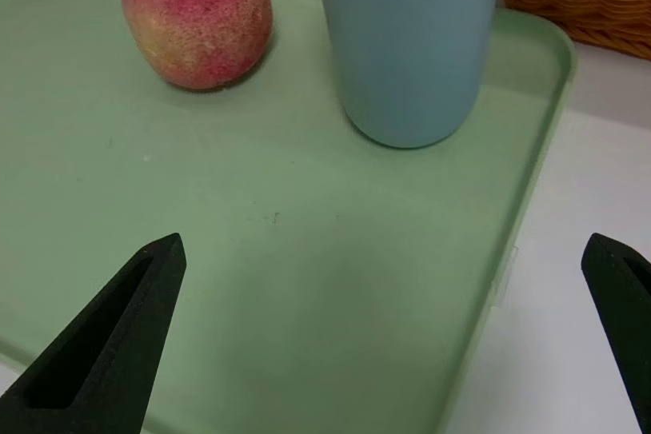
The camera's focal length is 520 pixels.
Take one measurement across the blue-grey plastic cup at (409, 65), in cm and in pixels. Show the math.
Real size ≈ 6.5 cm
Opposite edges: (334, 65), (484, 65)
Apparent size = 484 - 334 = 150 px
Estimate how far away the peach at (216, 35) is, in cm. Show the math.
Real size ≈ 6.9 cm
Opposite edges: (133, 35), (269, 35)
Apparent size = 269 - 133 = 136 px
Distance = focal length · real size / apparent size = 520 · 6.9 / 136 = 26.4 cm
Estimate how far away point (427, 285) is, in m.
0.232
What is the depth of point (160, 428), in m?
0.219
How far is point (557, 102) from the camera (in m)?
0.259
